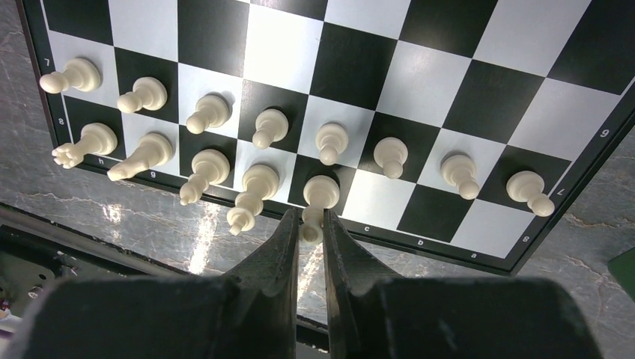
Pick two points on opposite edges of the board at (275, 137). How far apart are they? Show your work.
Real size ≈ 28.7 cm
Edges: (52, 137), (621, 137)
Apparent size = 621 - 52 = 569 px
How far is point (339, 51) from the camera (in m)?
0.138
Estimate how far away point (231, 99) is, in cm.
15.6
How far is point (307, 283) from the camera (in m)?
0.238
